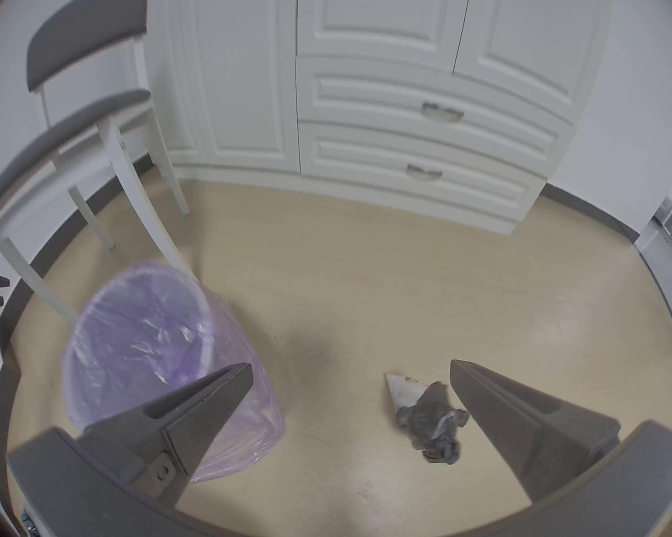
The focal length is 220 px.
The distance from the camera to the point at (168,343) is 26cm.
The point at (419,228) is at a depth of 67cm.
Between the point at (491,179) and the point at (157,279), the greater distance from the camera belongs to the point at (491,179).
The distance from the camera to the point at (326,406) comes out to 36cm.
